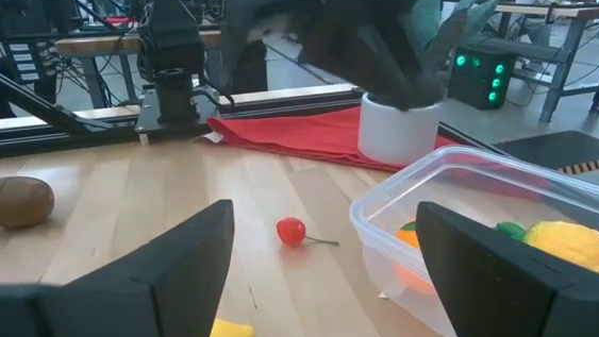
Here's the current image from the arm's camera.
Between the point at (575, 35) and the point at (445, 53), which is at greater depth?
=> The point at (575, 35) is deeper.
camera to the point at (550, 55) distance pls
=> It's 105.3 inches away.
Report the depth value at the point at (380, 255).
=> About 9.5 inches.
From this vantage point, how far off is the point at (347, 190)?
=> 15.4 inches, roughly.
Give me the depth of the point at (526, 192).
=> Its depth is about 12.0 inches.
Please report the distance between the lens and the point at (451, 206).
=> Maybe 14.3 inches.
